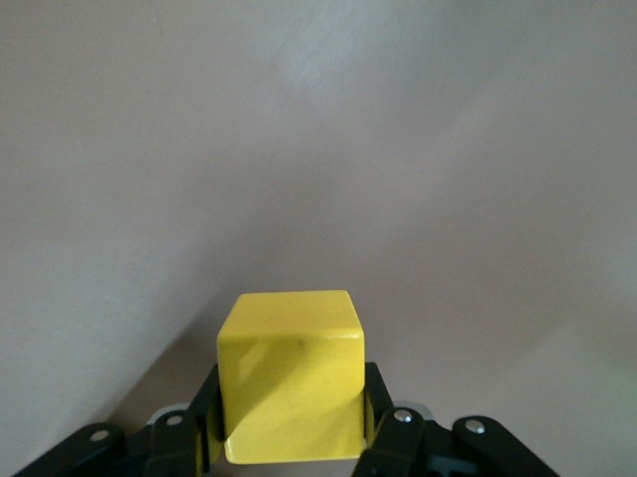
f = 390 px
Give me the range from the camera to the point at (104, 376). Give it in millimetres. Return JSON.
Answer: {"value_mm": 423}
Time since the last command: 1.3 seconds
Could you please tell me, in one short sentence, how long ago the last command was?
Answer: The last command was 1.3 seconds ago.
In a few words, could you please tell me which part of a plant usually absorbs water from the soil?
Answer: The roots
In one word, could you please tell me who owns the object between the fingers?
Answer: Unknown
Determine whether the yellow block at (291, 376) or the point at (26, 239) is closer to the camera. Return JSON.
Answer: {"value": "yellow block at (291, 376)"}
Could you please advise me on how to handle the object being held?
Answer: Hold it gently by opposite sides
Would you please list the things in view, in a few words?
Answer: Yellow block, black gripper fingers, pale grey surface
